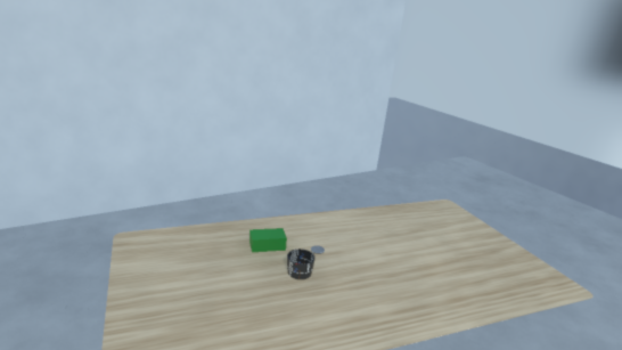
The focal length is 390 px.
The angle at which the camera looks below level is 22 degrees.
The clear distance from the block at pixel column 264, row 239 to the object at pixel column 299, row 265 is 3 cm.
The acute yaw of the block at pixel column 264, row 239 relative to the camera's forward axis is 73 degrees.
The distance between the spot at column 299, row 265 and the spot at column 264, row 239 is 7 cm.
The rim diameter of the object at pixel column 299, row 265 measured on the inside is 3 cm.
